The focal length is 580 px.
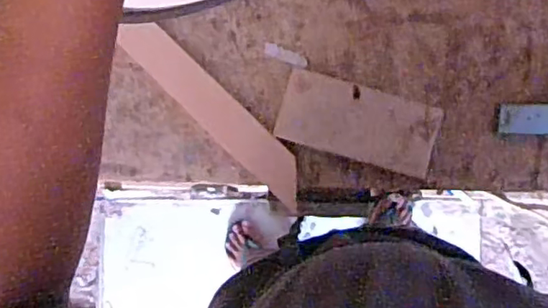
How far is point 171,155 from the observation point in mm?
699

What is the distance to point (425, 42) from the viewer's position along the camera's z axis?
0.70 meters

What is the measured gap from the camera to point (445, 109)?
695 mm

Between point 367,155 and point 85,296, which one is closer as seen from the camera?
point 367,155

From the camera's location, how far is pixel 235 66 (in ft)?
2.32

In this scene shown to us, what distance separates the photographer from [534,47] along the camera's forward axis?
69.0 cm

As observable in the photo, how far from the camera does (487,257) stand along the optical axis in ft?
4.64

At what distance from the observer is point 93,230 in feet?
4.64

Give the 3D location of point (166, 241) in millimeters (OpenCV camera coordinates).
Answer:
(-267, 217, 1433)

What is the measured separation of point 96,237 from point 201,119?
0.81 metres

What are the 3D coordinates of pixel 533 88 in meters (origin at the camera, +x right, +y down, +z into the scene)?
(0.311, -0.078, 0.689)

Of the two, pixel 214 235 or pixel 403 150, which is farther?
pixel 214 235

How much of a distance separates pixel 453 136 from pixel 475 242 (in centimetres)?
81.7

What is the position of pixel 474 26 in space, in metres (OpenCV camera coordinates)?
(0.244, -0.154, 0.701)

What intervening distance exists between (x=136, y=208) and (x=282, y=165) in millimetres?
818

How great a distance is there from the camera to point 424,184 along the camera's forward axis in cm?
69.0

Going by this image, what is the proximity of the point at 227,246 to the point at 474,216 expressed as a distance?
616 mm

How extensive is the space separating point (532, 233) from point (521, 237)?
32mm

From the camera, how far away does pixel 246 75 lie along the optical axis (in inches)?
27.81

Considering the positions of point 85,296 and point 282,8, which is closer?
point 282,8

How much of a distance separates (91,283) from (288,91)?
92.3 centimetres
